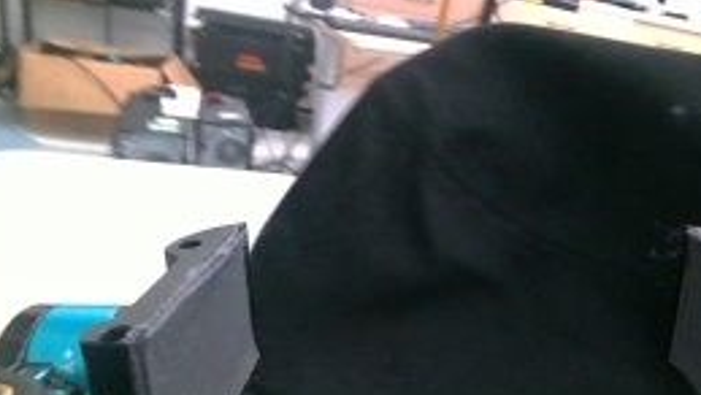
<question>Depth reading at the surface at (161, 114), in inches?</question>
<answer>63.2</answer>
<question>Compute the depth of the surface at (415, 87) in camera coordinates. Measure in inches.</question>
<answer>6.3</answer>
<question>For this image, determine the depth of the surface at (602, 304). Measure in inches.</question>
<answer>5.9</answer>
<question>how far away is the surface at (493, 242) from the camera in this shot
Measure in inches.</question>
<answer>6.2</answer>
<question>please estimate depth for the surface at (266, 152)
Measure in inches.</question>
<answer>101.1</answer>
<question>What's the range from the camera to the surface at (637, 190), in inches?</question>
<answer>5.7</answer>
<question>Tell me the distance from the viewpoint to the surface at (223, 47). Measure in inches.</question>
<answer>110.7</answer>
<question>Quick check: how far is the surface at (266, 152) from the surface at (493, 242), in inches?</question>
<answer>96.4</answer>
